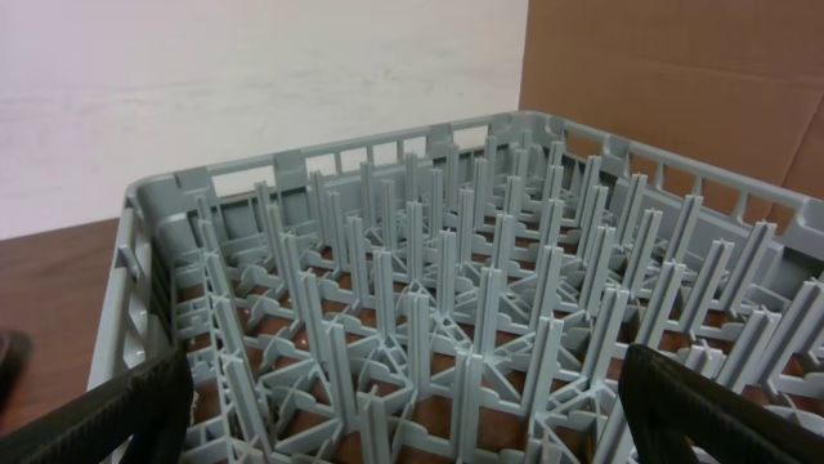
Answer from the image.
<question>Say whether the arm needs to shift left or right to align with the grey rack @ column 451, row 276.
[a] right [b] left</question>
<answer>a</answer>
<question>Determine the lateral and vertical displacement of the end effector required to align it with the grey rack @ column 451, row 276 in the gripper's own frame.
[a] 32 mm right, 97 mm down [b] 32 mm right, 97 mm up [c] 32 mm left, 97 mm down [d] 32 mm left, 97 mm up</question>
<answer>a</answer>
